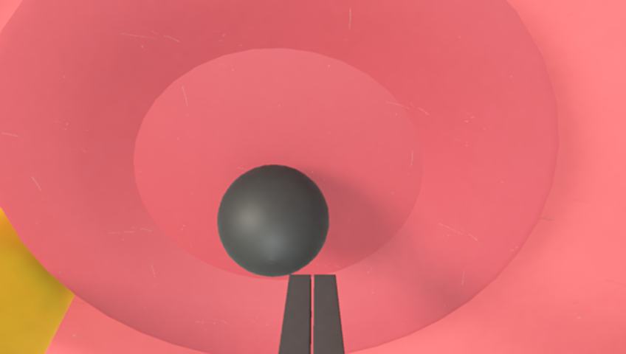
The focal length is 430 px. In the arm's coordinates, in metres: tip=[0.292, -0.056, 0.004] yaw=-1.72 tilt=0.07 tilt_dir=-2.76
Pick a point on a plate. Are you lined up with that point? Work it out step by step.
Plate: at (244, 92)
Spot straight below the gripper: (311, 260)
Offset right in the image ≈ -0.023 m
Offset up in the image ≈ 0.051 m
Image right, in the arm's axes = (cos(yaw), sin(yaw)) = (cos(-1.72), sin(-1.72)) = (-0.149, -0.989)
Image up, in the arm's axes = (-sin(yaw), cos(yaw)) = (0.989, -0.149)
Move = offset right * image right + offset up * image up = -0.023 * (-0.149, -0.989) + 0.051 * (0.989, -0.149) = (0.054, 0.015) m
Goal = tip + move = (0.292, -0.056) + (0.054, 0.015) = (0.346, -0.041) m
Distance to move = sqrt(0.054^2 + 0.015^2) = 0.056 m
Lined up (within 0.02 m)? 0.056 >= 0.02, so no
